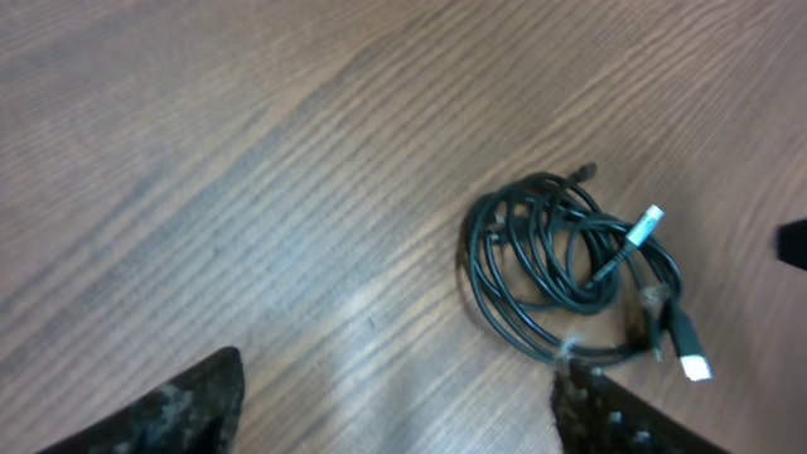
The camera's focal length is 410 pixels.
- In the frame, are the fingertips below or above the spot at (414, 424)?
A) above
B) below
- A
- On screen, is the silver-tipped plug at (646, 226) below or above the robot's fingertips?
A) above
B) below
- A
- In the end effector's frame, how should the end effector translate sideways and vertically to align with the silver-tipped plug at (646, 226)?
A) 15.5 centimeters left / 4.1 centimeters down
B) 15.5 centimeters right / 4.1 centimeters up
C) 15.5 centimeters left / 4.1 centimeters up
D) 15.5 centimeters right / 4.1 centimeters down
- D
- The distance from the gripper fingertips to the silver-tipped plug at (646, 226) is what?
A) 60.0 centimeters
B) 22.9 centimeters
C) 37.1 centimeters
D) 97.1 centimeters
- B
